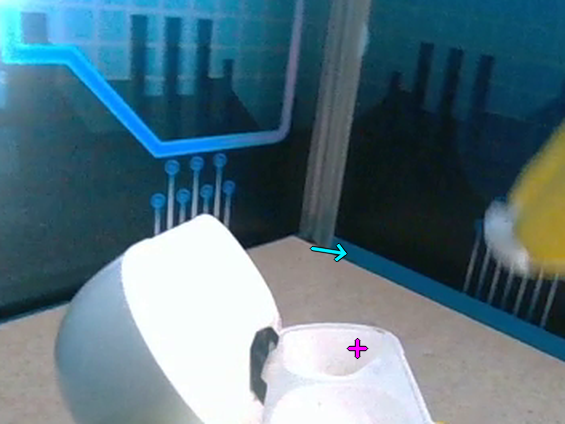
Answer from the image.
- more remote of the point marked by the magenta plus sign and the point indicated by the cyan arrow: point indicated by the cyan arrow
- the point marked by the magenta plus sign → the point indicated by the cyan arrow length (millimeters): 857
